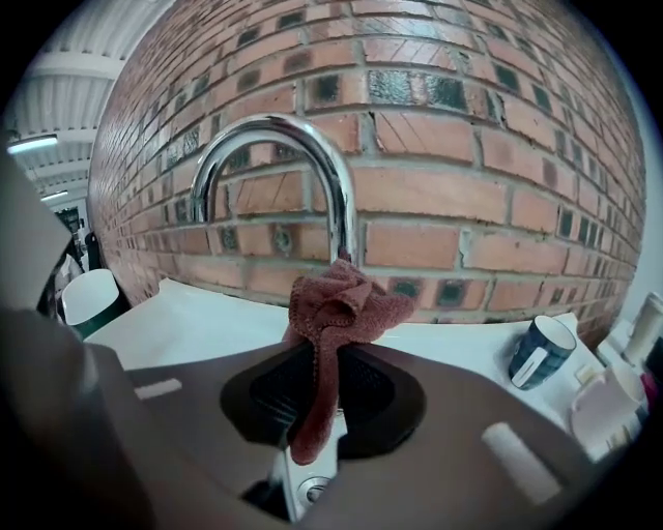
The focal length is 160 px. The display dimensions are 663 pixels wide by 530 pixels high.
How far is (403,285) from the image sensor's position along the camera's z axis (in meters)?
0.185

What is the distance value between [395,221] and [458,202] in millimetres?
77

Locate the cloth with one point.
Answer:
(336, 299)

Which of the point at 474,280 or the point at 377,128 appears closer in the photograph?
the point at 377,128

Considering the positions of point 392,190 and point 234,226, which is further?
point 234,226

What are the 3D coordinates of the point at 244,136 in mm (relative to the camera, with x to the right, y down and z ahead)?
(-59, -87, 83)

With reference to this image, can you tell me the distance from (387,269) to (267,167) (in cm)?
19.7

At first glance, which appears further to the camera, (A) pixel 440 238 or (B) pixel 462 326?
(B) pixel 462 326

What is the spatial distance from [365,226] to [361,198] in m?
0.032

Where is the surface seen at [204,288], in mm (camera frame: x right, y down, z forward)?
(-275, 57, 286)

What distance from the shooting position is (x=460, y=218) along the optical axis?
14.4 centimetres

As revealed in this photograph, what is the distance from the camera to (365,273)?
0.192m

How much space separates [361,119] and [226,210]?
0.718 feet

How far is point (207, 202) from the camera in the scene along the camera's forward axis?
10.9 centimetres

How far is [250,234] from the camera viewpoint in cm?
21.1

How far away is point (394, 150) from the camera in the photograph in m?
0.137

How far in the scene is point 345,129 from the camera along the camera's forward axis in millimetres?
140

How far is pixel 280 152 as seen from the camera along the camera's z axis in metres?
0.162
